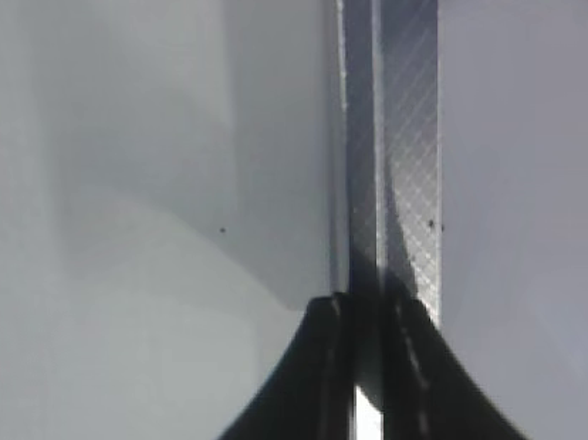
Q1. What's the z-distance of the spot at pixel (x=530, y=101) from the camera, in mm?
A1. 121 millimeters

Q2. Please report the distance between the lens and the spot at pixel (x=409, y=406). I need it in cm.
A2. 8.7 centimeters

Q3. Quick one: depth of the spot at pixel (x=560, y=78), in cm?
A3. 12.0 centimeters

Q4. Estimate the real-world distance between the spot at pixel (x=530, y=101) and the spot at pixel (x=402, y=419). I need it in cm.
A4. 6.3 centimeters

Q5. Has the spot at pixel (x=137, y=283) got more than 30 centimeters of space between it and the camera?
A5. no

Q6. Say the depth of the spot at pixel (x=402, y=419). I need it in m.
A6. 0.088 meters

